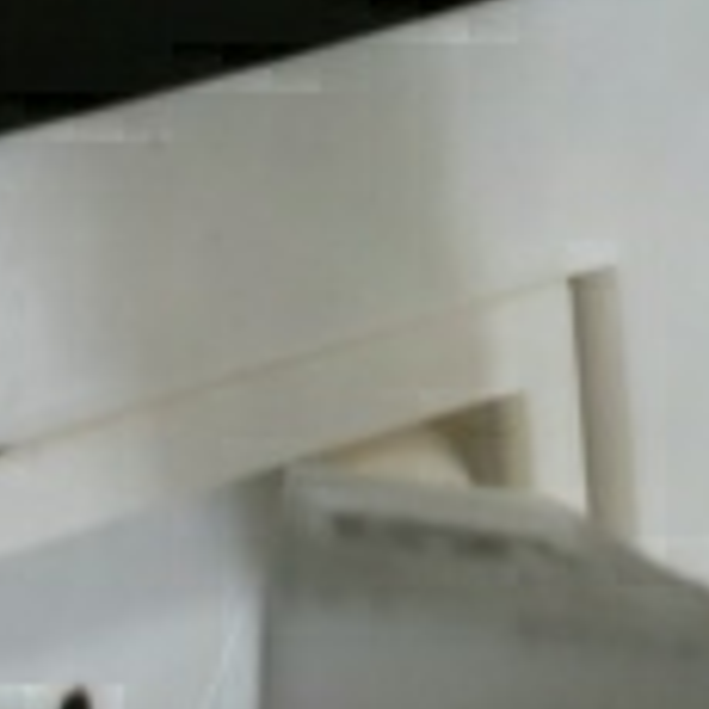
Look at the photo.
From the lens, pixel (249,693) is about 14.7 cm away.
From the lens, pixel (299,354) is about 11.7 cm away.
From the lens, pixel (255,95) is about 11.4 cm away.
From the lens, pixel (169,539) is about 14.4 cm away.
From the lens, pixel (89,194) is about 11.4 cm away.
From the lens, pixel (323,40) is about 14.0 cm away.
